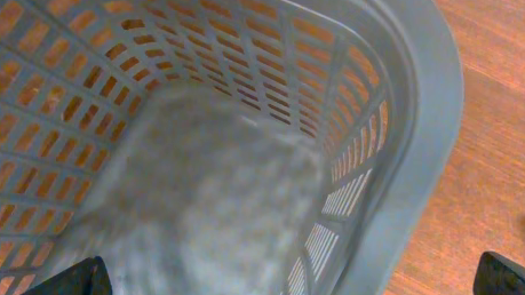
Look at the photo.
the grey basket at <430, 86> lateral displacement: 2.1 in to the right
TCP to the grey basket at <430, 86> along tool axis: 2.7 in
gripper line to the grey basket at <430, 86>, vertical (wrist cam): 1.2 in up
